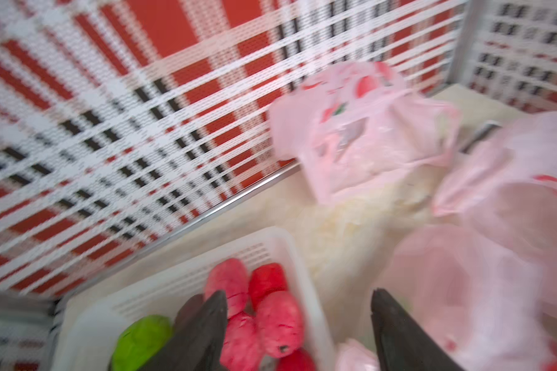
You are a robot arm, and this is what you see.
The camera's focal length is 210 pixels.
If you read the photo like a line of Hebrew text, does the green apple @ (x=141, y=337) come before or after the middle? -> after
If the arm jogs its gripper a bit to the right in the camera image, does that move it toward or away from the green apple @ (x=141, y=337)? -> away from
